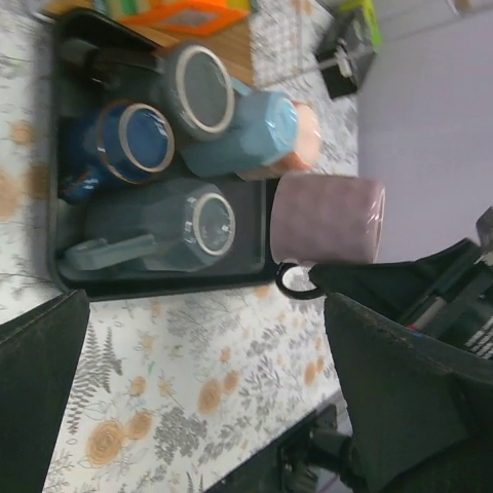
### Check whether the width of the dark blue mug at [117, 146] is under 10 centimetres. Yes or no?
yes

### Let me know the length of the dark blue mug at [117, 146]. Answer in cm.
8.6 centimetres

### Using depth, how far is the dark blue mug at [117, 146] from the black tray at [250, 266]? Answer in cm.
29.4 centimetres

